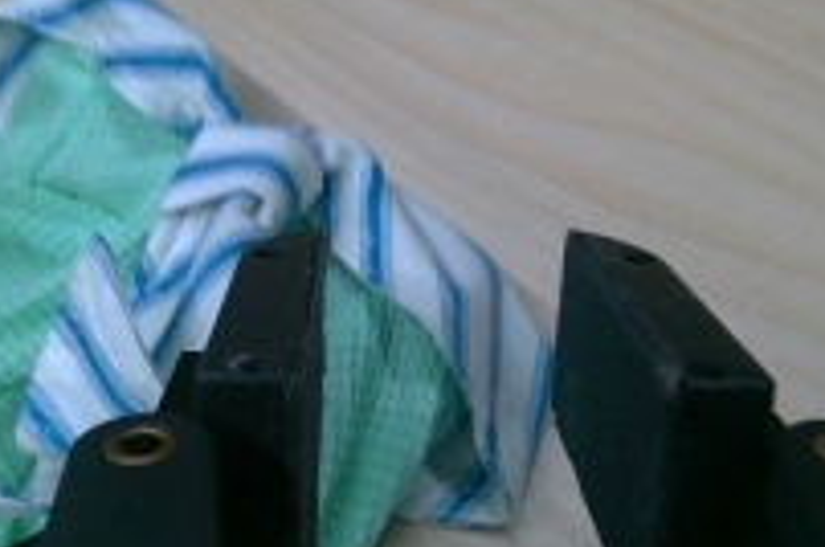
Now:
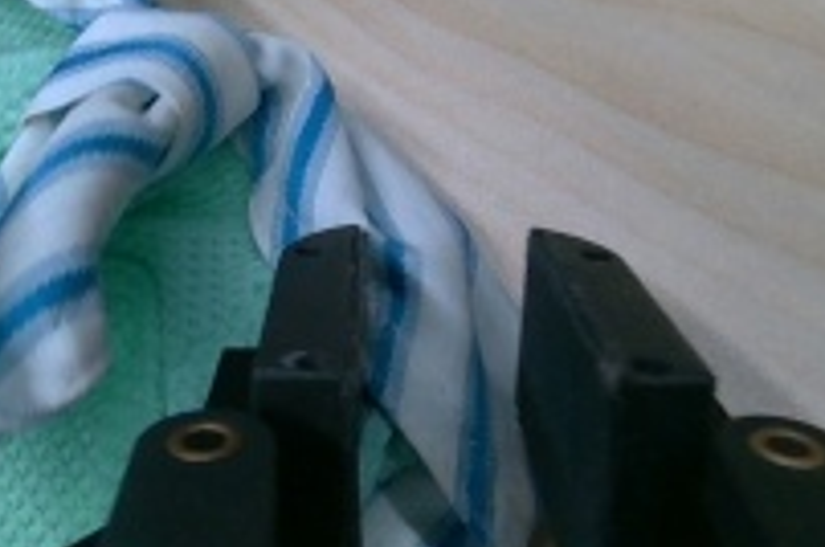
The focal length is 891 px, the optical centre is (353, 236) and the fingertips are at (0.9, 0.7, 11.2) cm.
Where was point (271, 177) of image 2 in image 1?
[342, 240]
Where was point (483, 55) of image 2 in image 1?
[486, 159]
